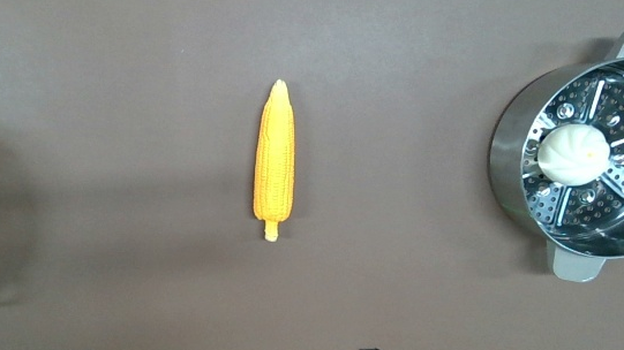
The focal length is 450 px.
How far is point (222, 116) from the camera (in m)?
0.582
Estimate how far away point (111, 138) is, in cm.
59.1
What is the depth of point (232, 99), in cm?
57.7
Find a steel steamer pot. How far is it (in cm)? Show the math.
Position in the image: (515, 162)
Opposite edges: (555, 69), (555, 274)
Size in the image = 274 - 69 = 205 px
Actual size ~ 25.5 cm
Depth = focal length * actual size / size in the image = 450 * 25.5 / 205 = 56.0 cm
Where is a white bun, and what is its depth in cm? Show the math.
Position in the image: (574, 152)
Opposite edges: (573, 123), (573, 185)
Size in the image = 185 - 123 = 62 px
Actual size ~ 7.8 cm
Depth = focal length * actual size / size in the image = 450 * 7.8 / 62 = 56.6 cm
